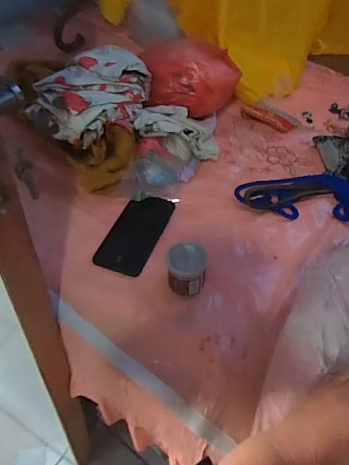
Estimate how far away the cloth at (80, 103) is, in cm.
72.9
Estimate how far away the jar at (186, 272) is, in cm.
59.9
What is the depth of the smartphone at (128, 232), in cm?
67.3
